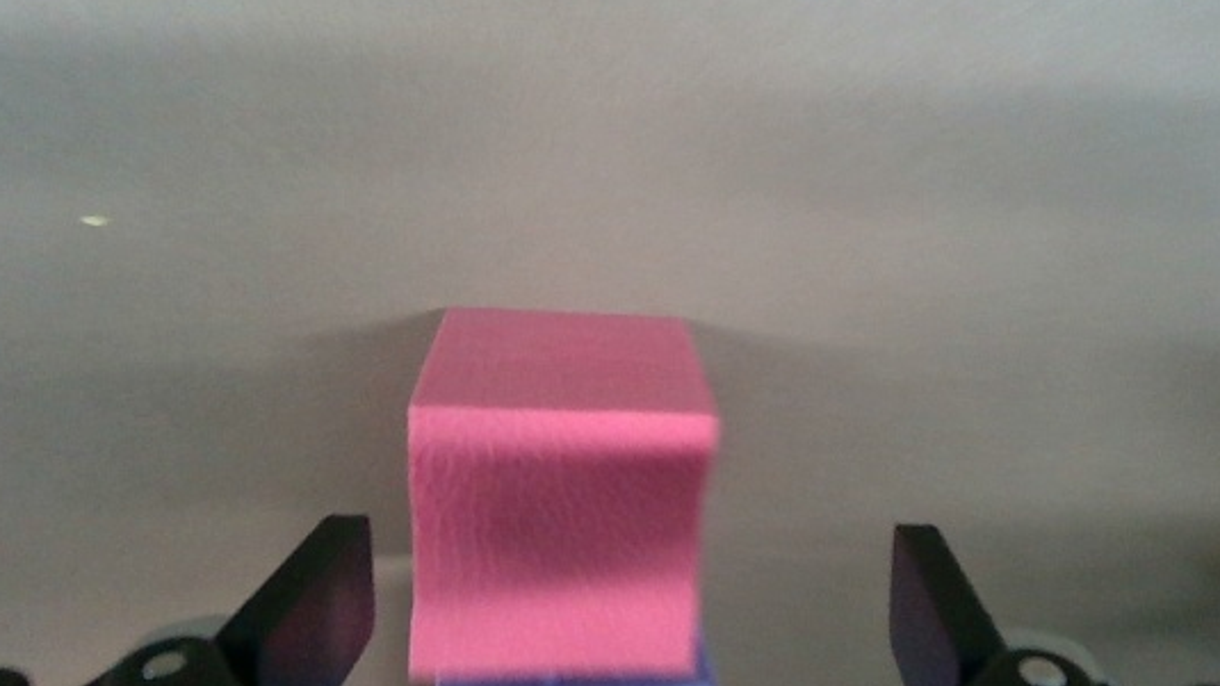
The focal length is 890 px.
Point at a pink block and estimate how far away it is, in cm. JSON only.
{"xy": [562, 429], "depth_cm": 16.6}
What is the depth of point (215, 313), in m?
0.213
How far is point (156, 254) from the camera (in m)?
0.207
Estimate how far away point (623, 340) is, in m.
0.209
